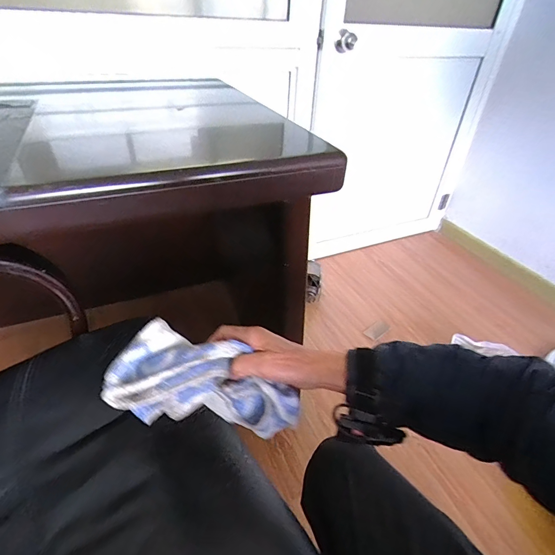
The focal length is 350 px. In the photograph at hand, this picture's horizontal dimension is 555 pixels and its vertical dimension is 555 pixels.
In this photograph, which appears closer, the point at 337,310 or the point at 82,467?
the point at 82,467

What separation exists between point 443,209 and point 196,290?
54.48 inches

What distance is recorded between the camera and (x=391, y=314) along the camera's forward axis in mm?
1444

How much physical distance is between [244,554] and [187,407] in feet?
0.66

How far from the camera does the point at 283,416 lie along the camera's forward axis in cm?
42.3

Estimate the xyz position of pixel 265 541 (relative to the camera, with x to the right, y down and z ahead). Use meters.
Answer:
(-0.014, 0.316, 0.418)

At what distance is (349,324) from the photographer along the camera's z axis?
1.37 meters

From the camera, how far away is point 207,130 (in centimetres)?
119.5

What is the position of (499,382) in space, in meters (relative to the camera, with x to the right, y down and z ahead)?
(0.226, 0.107, 0.355)

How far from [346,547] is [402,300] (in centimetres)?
117.3

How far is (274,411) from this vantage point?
1.346ft

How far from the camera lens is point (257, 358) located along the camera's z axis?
0.40m

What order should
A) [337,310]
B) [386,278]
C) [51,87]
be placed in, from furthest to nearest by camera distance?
[386,278]
[337,310]
[51,87]

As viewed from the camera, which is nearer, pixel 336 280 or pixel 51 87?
pixel 51 87

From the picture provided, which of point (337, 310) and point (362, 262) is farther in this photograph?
point (362, 262)

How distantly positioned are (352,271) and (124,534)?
140.3cm

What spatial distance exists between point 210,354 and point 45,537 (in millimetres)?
307

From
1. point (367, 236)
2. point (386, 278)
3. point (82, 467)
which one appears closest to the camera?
point (82, 467)

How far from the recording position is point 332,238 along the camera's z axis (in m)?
1.82

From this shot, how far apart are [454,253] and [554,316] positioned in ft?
1.72

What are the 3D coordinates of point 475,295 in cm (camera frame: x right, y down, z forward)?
(90.1, 8.0, 158.3)

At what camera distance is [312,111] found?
4.380 ft

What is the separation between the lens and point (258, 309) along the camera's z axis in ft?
4.79
